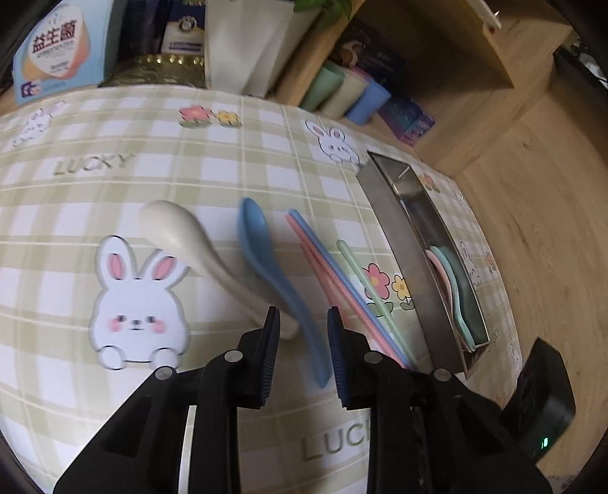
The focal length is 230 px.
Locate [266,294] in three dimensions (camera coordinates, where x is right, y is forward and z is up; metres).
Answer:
(-0.026, 0.168, -0.031)

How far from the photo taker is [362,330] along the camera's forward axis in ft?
0.62

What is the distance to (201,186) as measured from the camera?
185 mm

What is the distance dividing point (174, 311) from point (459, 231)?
497mm

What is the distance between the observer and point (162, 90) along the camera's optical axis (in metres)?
0.23

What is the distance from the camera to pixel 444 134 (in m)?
0.48

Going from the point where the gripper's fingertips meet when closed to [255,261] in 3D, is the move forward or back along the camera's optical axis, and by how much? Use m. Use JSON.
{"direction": "forward", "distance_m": 0.031}

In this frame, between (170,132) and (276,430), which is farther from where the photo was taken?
(170,132)

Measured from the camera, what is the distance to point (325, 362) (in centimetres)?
15.5

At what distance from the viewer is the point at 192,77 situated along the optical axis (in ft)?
1.01

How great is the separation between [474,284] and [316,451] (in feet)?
1.24

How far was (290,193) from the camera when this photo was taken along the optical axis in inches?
8.94

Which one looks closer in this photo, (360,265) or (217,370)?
(217,370)

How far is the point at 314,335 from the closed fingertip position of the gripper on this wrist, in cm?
3.6

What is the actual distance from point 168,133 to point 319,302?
0.753ft

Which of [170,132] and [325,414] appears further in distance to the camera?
[170,132]

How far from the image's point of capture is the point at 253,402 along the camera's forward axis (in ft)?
0.20

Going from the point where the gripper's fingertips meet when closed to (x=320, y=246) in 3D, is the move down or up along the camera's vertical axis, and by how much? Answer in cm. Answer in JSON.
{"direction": "up", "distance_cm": 4.0}

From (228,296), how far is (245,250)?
35 mm

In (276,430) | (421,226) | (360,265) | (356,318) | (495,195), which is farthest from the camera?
(495,195)

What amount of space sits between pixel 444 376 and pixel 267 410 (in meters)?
0.11

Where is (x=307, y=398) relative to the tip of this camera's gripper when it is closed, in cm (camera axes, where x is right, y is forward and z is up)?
(0.4, 1.2, -6.8)

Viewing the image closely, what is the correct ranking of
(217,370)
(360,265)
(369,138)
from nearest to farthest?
1. (217,370)
2. (360,265)
3. (369,138)

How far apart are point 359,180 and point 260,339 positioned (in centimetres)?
25.9

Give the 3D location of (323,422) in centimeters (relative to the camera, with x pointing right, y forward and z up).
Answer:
(1.5, 13.7, -12.3)

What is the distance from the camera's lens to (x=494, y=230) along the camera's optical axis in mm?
473

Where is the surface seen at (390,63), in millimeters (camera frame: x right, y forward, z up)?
(255, 477, 549)
